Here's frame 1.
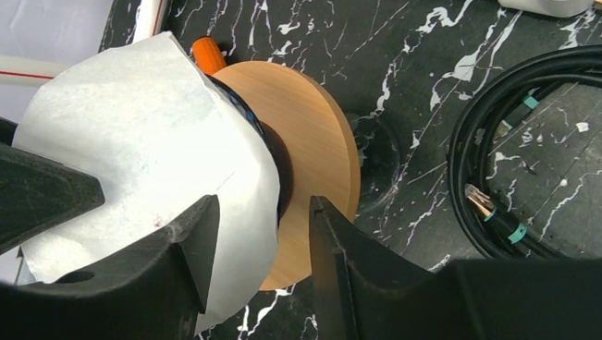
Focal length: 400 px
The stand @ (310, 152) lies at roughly 7.5 in from the camera.
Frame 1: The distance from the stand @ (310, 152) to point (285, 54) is 7.8 in.
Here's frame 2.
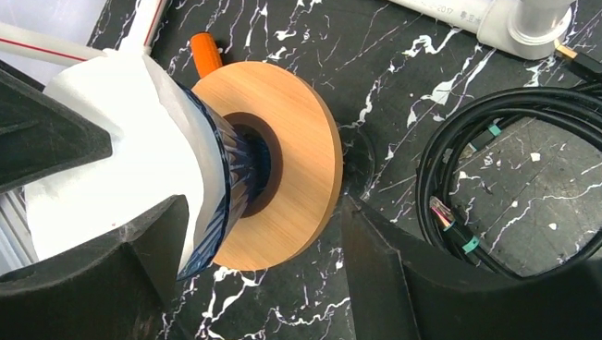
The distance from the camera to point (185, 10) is 17.3 in.
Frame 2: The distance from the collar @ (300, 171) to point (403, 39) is 7.1 in.
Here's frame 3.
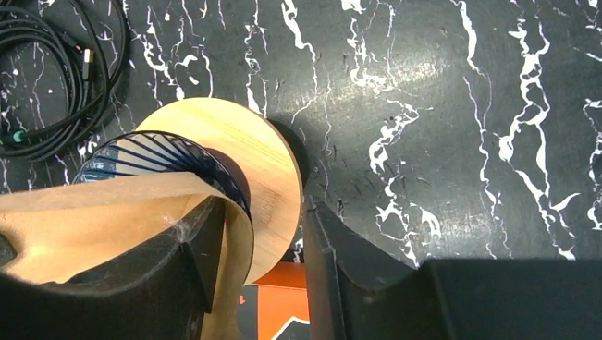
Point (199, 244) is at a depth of 4.1 in.
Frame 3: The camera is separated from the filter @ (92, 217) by 6.0 in.
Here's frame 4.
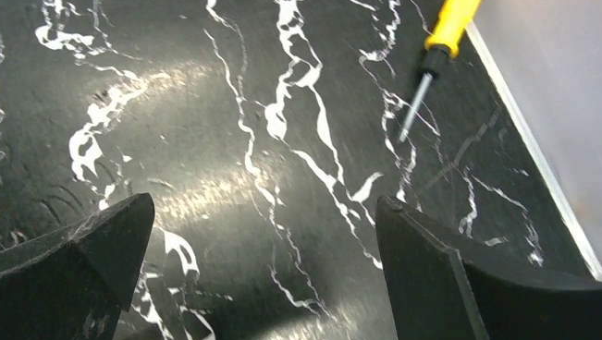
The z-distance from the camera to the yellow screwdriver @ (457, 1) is 9.9 in.
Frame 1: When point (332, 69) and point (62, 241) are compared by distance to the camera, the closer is point (62, 241).
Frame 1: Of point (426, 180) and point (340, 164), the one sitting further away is point (426, 180).
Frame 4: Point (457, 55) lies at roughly 10.2 in from the camera.
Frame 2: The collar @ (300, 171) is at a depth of 8.3 in.
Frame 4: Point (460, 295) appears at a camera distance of 3.3 in.
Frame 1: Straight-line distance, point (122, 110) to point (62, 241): 2.4 in.
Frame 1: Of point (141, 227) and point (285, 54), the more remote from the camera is point (285, 54).
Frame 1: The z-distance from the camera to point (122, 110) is 6.0 in.
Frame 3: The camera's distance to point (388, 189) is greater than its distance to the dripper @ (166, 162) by 5.2 in.
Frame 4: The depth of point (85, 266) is 3.8 in.
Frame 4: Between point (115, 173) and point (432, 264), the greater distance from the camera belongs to point (115, 173).
